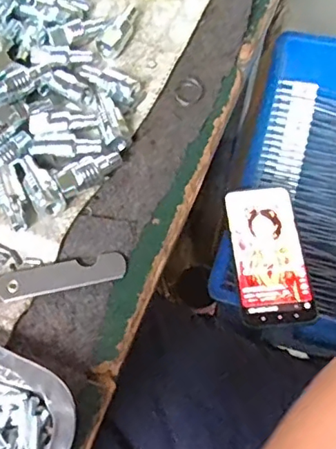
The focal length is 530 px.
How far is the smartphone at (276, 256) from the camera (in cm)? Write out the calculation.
Edges: (260, 188), (281, 324)
True size parallel to the image plane ≈ 14.1 cm
Apparent size = √((281 − 260)² + (324 − 188)²) = 138 px
Depth = focal length × true size / apparent size = 530 × 14.1 / 138 = 54.2 cm
